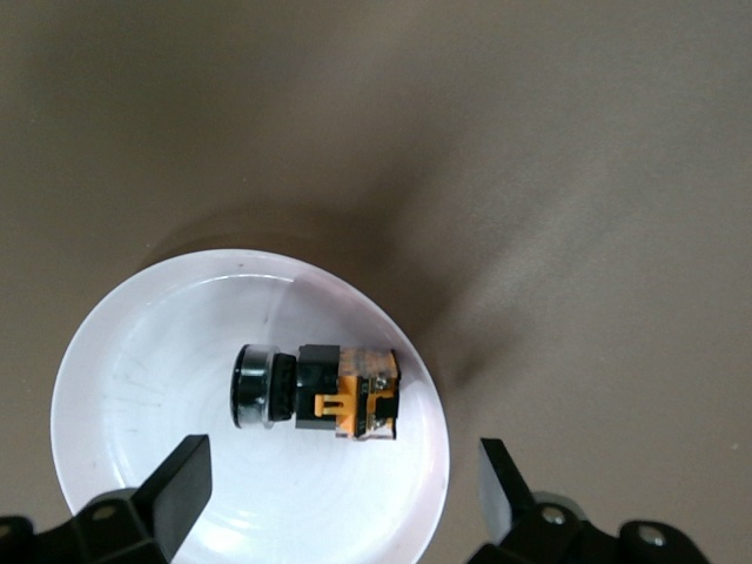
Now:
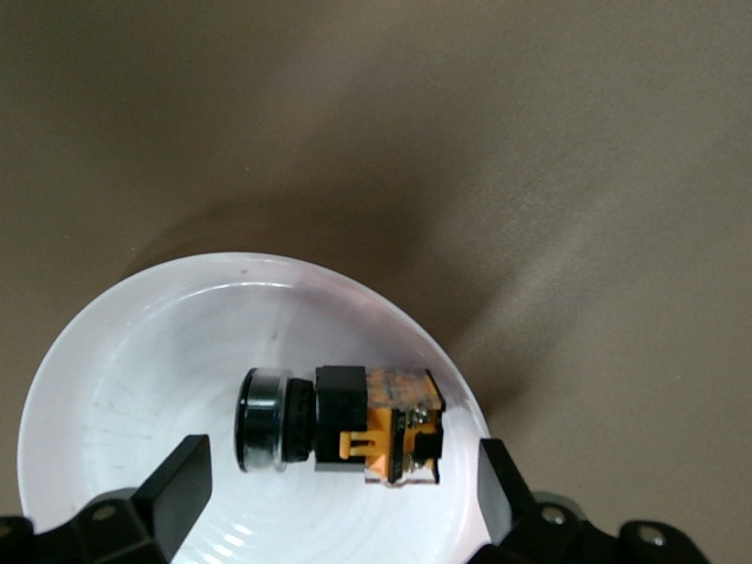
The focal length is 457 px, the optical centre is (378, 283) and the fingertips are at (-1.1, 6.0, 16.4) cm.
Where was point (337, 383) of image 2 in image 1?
[316, 357]
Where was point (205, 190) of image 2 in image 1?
[209, 197]
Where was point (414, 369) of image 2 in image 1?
[381, 349]
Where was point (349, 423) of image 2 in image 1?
[322, 388]
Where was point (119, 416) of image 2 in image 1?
[134, 387]
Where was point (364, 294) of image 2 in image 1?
[341, 286]
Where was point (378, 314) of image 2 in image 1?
[353, 303]
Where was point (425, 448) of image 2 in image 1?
[384, 409]
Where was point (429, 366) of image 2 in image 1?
[394, 346]
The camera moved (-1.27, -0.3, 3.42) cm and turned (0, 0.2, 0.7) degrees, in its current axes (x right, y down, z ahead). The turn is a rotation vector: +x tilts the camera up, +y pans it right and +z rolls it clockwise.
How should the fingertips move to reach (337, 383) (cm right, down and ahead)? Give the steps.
In image 1: (316, 357)
Lens distortion: small
With the camera's turn undone = (316, 357) rotated by (0, -0.2, -0.7) degrees = (315, 358)
Parallax in y = 358 − 383 = -25 px
Pixels from centre = 358 − 283 = 75 px
Depth = (focal length × move down − pixels from centre × move ahead) ÷ parallax = (457 × (-0.3) − 75 × 3.42) ÷ (-25) = (-137.1 − 256.5) ÷ (-25) = -393.6 ÷ (-25) = 15.7 cm
Right of the camera = (x − centre x) × depth ÷ focal length = (337 − 378) × 15.7 ÷ 457 = -1.4 cm
Down from the camera = (y − centre y) × depth ÷ focal length = (383 − 283) × 15.7 ÷ 457 = 3.4 cm
From the fingertips = (right, down, depth) − fingertips = (-1.4, 3.4, 15.7) − (-1.1, 6.0, 16.4) = (-0.3, -2.6, -0.7) cm
If I closed now, would that point be between the fingertips? no
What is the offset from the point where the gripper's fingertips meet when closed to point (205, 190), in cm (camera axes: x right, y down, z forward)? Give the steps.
In image 1: (209, 197)
Lens distortion: small
With the camera's turn undone = (209, 197) rotated by (0, -0.2, -0.7) degrees = (206, 199)
Parallax in y = 199 − 190 = 9 px, too small to triangulate
Estimated depth ≈ 17.5 cm
Right of the camera = (x − centre x) × depth ÷ focal length = (205 − 378) × 17.5 ÷ 457 = -6.6 cm
Down from the camera = (y − centre y) × depth ÷ focal length = (190 − 283) × 17.5 ÷ 457 = -3.6 cm
From the fingertips = (right, down, depth) − fingertips = (-6.6, -3.6, 17.5) − (-1.1, 6.0, 16.4) = (-5.5, -9.6, 1.1) cm
If I closed now, would that point be between the fingertips? no
